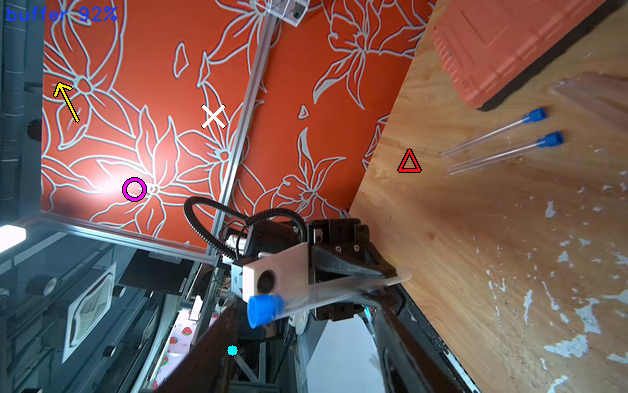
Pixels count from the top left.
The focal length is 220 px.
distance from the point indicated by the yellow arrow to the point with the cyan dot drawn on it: 93.1 cm.
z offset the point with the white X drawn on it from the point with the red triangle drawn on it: 14.3 cm.
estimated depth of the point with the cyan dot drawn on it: 8.8 cm.
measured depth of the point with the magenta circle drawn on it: 74.0 cm.
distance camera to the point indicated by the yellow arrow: 62.6 cm.
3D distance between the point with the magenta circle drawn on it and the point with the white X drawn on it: 36.1 cm.
